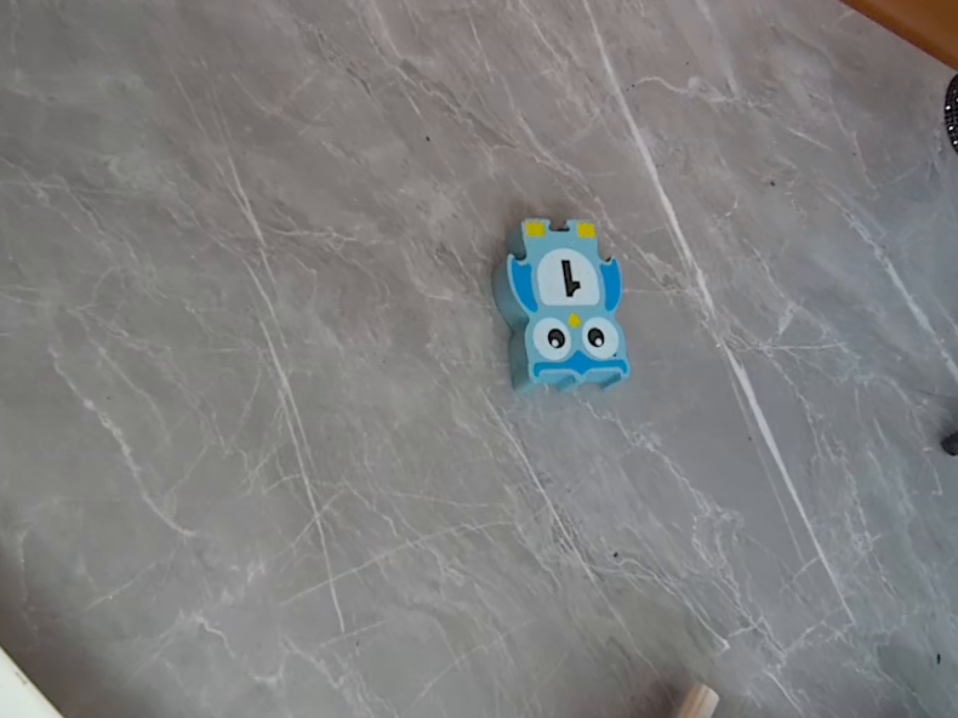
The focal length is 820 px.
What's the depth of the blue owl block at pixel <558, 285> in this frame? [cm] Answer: 35.1 centimeters
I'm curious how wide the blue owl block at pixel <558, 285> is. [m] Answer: 0.054 meters
